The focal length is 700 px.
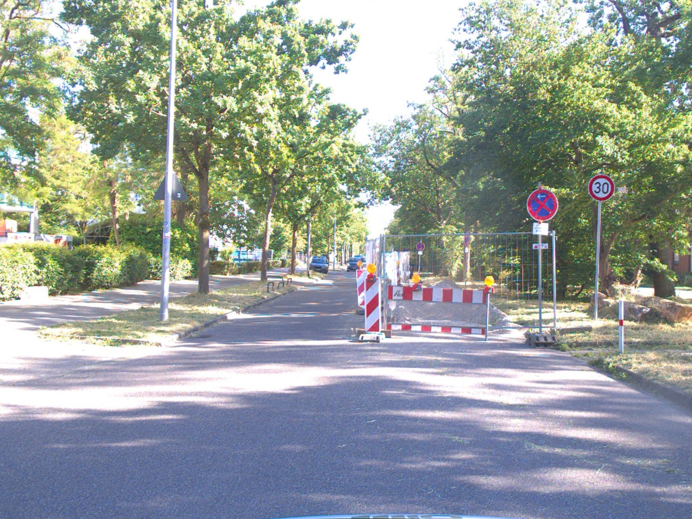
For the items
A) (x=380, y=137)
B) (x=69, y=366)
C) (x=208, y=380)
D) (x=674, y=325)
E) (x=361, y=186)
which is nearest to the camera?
(x=208, y=380)

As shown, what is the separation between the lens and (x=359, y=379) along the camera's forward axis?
29.4 ft

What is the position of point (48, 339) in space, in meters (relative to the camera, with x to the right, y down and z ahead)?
(-5.48, 1.41, 13.09)

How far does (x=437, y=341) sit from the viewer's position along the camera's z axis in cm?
1355

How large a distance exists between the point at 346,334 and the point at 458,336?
91.3 inches

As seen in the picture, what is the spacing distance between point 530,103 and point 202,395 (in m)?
16.3

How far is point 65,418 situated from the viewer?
7021 millimetres

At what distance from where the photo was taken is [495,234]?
28017mm

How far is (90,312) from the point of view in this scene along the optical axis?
1814 cm

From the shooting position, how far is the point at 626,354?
10.6 metres

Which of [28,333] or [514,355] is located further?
[28,333]

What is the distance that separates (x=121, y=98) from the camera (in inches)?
838

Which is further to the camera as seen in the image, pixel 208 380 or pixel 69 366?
pixel 69 366

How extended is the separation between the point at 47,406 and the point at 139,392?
1.10m

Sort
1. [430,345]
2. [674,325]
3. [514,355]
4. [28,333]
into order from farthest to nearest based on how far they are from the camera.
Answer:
[674,325]
[28,333]
[430,345]
[514,355]

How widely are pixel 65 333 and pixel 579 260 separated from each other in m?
18.9

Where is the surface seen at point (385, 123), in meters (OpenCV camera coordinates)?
(2.91, -9.47, 50.84)

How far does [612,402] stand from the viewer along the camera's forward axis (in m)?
7.74

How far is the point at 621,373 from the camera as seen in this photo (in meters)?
9.78

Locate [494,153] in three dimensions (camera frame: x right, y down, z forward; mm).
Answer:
(4346, -2946, 20299)

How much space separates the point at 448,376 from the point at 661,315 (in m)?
8.95

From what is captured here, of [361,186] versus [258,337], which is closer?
[258,337]

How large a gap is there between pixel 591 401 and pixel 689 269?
40768 mm
